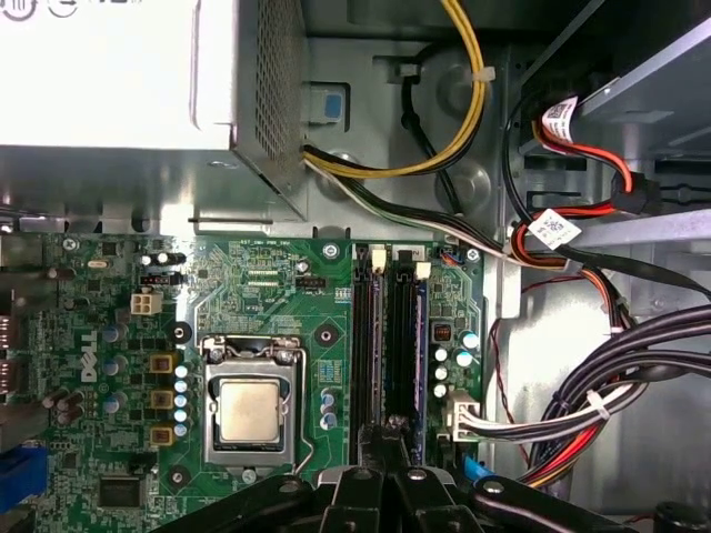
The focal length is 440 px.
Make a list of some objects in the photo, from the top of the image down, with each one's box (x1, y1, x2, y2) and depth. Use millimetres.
1. black cable bundle: [340, 179, 502, 251]; 222 mm
2. green motherboard: [9, 234, 483, 533]; 226 mm
3. white power connector: [130, 292, 163, 315]; 215 mm
4. black cable bundle: [527, 305, 711, 477]; 172 mm
5. silver CPU processor: [201, 335, 306, 475]; 221 mm
6. white power connector: [445, 390, 481, 442]; 207 mm

